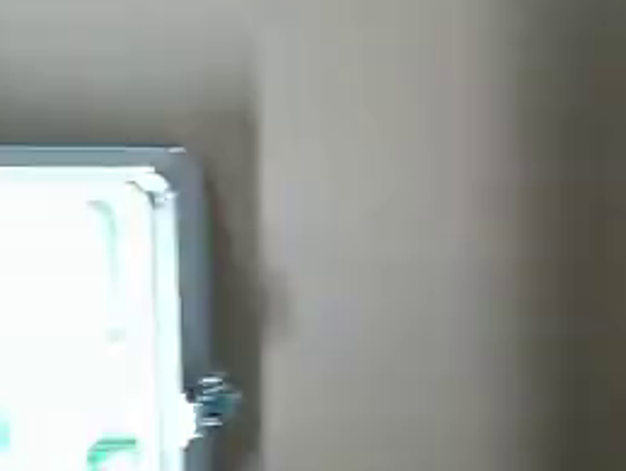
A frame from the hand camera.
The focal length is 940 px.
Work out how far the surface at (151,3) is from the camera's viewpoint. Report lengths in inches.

21.9 inches

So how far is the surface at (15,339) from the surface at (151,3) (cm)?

21.1 centimeters

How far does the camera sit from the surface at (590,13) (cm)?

54.7 centimeters

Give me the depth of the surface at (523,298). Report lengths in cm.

57.9 centimeters

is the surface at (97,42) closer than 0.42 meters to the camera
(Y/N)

N

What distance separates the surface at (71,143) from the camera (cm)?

57.3 centimeters

